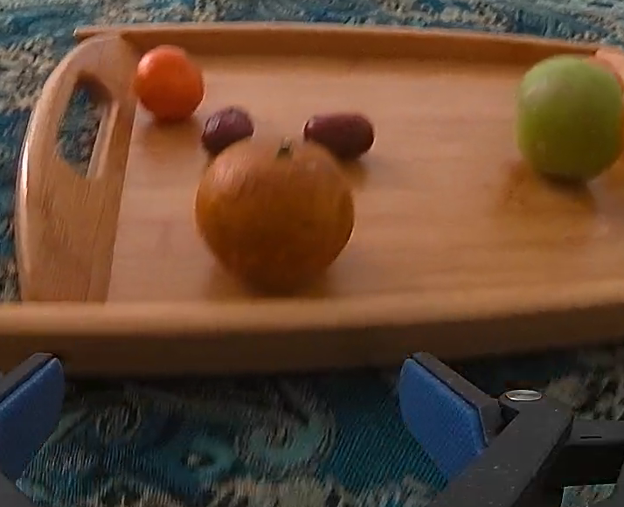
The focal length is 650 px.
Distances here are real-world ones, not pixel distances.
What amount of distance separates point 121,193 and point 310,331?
116 mm

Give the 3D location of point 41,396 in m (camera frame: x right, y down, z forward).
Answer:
(-0.052, 0.029, 0.117)

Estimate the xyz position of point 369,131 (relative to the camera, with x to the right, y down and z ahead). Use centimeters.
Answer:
(2.6, -5.4, 28.7)

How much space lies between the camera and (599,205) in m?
0.283

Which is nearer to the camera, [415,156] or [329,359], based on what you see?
[329,359]

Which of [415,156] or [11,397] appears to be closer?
[11,397]

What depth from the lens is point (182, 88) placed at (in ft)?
0.979

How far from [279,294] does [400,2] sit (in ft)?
1.256

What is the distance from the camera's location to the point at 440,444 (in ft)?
0.385

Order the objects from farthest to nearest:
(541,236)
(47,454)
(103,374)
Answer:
(541,236), (103,374), (47,454)

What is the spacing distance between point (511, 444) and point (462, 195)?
0.202 m

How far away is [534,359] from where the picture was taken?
0.215m

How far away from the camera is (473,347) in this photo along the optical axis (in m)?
0.205

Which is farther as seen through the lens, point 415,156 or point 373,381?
point 415,156

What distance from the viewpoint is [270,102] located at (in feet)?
1.103

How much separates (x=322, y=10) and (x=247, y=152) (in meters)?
0.318

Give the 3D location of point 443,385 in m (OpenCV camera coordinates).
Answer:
(0.025, 0.025, 0.121)

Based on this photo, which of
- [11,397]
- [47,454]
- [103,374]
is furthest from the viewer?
[103,374]

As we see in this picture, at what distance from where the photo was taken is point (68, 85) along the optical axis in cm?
27.2

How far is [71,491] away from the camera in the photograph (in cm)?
15.9

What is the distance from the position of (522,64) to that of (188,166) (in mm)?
254

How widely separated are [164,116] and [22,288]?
0.139 m

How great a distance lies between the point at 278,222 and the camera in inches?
7.86
